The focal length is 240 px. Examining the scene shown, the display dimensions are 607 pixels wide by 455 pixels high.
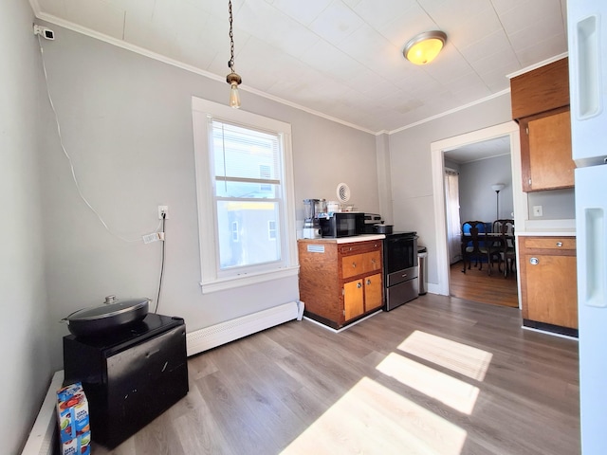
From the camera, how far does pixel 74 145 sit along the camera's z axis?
5.50 ft

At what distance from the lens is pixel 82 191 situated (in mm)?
1695

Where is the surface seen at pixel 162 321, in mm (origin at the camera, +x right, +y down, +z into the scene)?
(-929, 622, 1577)

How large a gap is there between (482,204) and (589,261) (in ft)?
21.1

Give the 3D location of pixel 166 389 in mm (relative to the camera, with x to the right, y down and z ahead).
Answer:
(-847, 999, 1479)

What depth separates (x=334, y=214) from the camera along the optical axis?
8.82 feet

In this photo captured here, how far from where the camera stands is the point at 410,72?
94.8 inches

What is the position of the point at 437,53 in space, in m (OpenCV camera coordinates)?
(1.15, -1.49, 2.05)

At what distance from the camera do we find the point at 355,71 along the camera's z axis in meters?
2.35

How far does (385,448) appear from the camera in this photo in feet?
3.88

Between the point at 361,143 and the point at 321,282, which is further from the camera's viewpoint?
the point at 361,143

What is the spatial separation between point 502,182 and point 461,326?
4.75 meters

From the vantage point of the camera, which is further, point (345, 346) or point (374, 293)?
point (374, 293)

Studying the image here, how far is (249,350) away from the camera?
2.16m

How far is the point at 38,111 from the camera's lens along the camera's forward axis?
5.09ft

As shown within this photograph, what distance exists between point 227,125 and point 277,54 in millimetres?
795

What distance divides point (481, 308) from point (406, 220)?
1.55m

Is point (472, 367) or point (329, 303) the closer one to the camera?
point (472, 367)

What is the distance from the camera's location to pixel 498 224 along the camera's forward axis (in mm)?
5332

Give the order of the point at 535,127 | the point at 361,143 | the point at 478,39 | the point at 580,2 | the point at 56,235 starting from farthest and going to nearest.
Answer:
1. the point at 361,143
2. the point at 535,127
3. the point at 478,39
4. the point at 56,235
5. the point at 580,2

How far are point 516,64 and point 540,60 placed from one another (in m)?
0.18

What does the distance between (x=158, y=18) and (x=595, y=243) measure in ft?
8.28

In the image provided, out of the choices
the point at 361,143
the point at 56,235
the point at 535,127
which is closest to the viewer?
the point at 56,235
